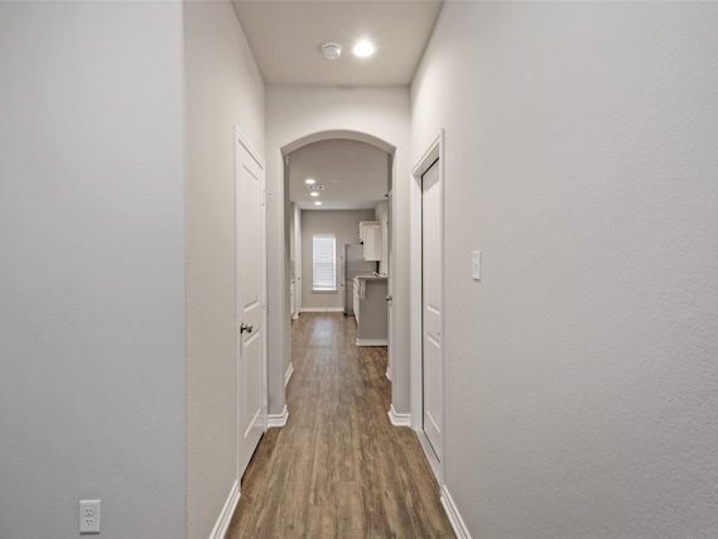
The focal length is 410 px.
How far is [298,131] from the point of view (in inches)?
123

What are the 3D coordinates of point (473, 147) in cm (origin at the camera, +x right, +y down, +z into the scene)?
(47, -50, 172)

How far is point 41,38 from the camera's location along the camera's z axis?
57.7 inches

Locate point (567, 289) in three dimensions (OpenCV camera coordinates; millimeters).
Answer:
(507, 49, 1029)

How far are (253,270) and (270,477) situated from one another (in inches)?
49.0

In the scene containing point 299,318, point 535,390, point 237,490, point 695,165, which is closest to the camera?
point 695,165

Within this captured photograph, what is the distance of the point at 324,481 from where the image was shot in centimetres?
237

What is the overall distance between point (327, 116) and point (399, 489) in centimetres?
256

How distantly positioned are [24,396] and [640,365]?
6.25 feet

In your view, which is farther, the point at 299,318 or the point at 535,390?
the point at 299,318

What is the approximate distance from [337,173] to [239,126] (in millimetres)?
4068

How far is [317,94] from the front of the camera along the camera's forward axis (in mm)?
3118

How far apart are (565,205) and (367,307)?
5.28 m

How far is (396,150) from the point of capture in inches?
125

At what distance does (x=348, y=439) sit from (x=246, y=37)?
2.71 meters

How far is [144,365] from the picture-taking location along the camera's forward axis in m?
1.49

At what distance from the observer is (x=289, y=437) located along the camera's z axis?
2.97 metres

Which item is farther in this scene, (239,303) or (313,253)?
(313,253)

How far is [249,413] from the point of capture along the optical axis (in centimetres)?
253

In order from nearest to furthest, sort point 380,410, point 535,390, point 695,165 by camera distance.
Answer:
point 695,165 < point 535,390 < point 380,410

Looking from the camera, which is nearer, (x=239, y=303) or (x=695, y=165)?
(x=695, y=165)

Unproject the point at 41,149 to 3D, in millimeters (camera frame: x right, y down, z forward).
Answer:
(-1168, -440, 1471)

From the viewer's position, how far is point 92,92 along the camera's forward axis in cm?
147
